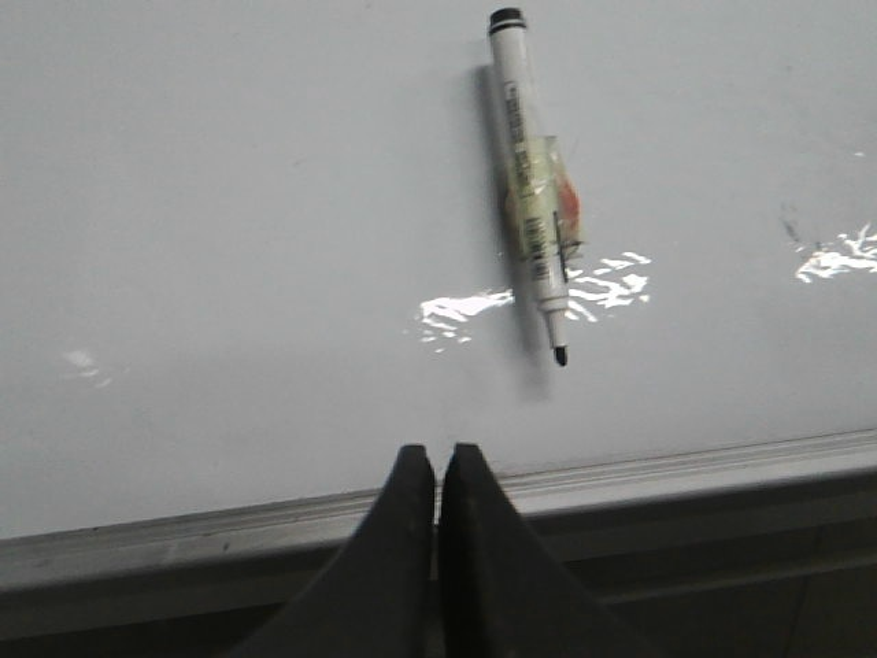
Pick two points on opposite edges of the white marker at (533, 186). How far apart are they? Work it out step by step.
Physical span ≈ 1.8 cm
Edge pixels: (510, 190), (556, 184)
Span in pixels = √((556 - 510)² + (190 - 184)²) = 46 px
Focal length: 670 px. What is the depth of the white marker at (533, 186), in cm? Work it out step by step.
Distance from the camera = focal length × physical span / span in pixels = 670 × 1.8 / 46 = 26.2 cm
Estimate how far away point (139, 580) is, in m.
0.256
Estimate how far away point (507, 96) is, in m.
0.257
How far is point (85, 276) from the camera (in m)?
0.260
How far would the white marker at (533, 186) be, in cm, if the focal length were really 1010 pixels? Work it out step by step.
Distance from the camera = focal length × physical span / span in pixels = 1010 × 1.8 / 46 = 39.5 cm
